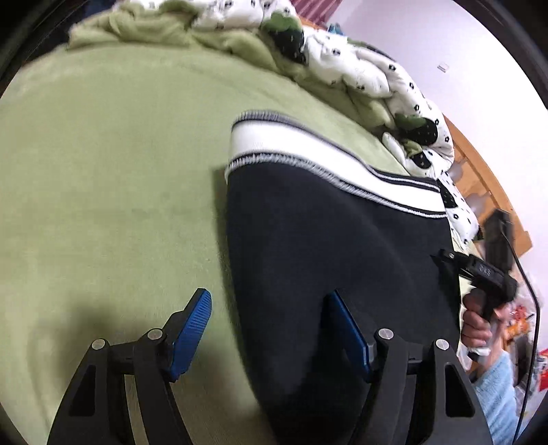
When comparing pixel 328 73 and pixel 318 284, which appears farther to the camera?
pixel 328 73

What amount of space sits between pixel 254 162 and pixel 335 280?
0.302 feet

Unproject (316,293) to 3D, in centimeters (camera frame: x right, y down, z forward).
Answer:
(2.7, 3.3, 12.0)

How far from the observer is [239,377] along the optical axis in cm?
10.1

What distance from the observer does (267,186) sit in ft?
0.420

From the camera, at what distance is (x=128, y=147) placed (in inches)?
5.63

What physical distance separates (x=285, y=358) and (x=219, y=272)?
0.216 ft

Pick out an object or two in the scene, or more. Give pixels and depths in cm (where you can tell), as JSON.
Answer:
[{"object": "white striped waistband", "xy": [308, 161]}, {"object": "rumpled white spotted duvet", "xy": [343, 58]}, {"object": "dark navy pants", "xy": [336, 253], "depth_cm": 13.4}, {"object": "green bed cover", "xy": [103, 192], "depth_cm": 11.4}]

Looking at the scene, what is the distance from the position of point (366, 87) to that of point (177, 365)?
0.715 m

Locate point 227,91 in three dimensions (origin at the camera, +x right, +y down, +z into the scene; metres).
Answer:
(-0.071, -0.239, 0.280)

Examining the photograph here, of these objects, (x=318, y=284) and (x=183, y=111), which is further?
(x=183, y=111)

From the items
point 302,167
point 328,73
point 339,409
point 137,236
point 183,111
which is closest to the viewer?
point 339,409

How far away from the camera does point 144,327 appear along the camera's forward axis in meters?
0.091

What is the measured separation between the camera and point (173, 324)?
0.253 feet

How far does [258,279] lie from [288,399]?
7.3 centimetres

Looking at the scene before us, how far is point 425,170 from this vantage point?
581 millimetres

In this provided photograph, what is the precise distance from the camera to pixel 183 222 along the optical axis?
0.443ft

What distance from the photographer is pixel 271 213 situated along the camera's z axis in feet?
0.410
